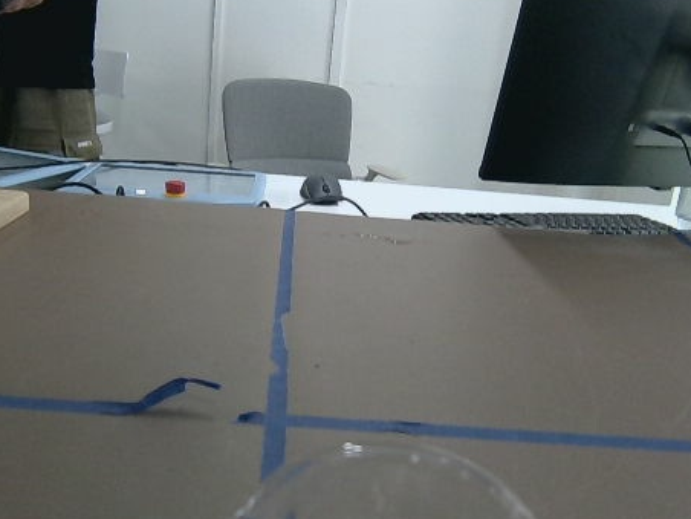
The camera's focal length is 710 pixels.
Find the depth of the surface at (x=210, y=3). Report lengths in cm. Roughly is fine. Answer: About 240 cm.
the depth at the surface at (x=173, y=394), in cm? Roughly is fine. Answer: About 34 cm.
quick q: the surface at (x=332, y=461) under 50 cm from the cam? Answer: Yes.
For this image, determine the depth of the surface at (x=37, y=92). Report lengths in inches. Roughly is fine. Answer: About 62 in.
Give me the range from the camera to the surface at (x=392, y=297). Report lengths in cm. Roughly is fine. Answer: About 51 cm.
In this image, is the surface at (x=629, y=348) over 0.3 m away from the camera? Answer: Yes.
